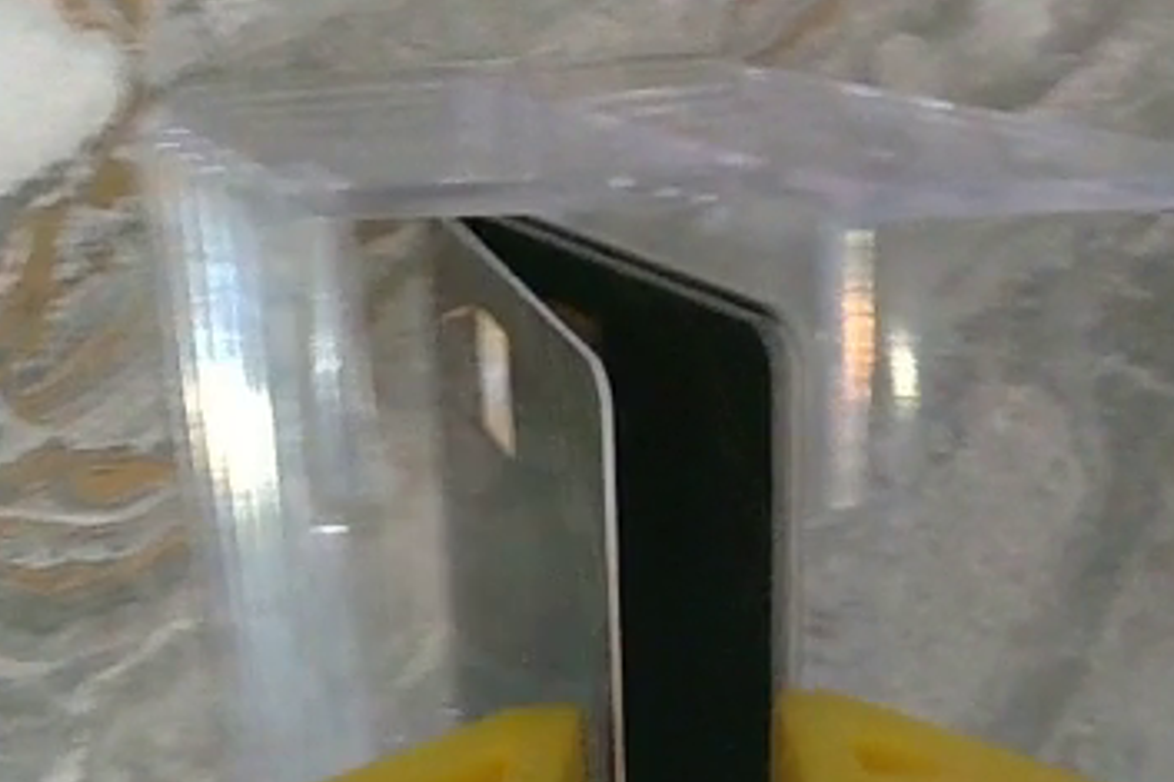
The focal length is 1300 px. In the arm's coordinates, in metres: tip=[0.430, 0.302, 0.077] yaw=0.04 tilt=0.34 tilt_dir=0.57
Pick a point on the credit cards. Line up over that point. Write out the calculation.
Credit cards: pixel (650, 517)
Spot straight below the gripper: (673, 740)
Offset right in the picture ≈ 0.001 m
Offset up in the picture ≈ 0.014 m
Picture right, in the arm's axes = (cos(yaw), sin(yaw)) = (cos(0.04), sin(0.04)) = (0.999, 0.040)
Picture up, in the arm's axes = (-sin(yaw), cos(yaw)) = (-0.040, 0.999)
Move = offset right · picture right + offset up · picture up = 0.001 · (0.999, 0.040) + 0.014 · (-0.040, 0.999) = (0.000, 0.014) m
Target = tip + move = (0.430, 0.302) + (0.000, 0.014) = (0.430, 0.316) m
Length of the move = √(0.000² + 0.014²) = 0.014 m
Lined up before the move (within 0.02 m)? 0.014 < 0.02, so yes
